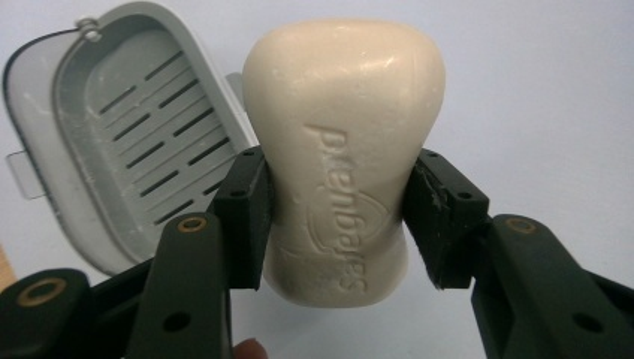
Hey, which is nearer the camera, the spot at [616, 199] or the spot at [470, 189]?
the spot at [470, 189]
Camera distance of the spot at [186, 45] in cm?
14 centimetres
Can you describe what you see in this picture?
A black gripper is holding a cream bar of Safeguard soap above a pale surface, with an open grey slotted soap dish with a clear lid beside it and a fingertip at the bottom edge.
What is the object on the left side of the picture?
It is an open grey soap dish with slots in its base and a clear lid.
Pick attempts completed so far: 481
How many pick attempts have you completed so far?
I have completed 481 pick attempts so far.
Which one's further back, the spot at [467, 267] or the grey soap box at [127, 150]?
the grey soap box at [127, 150]
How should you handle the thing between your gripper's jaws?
Hold it firmly but gently, since soap can slip out or get dented if squeezed too hard.
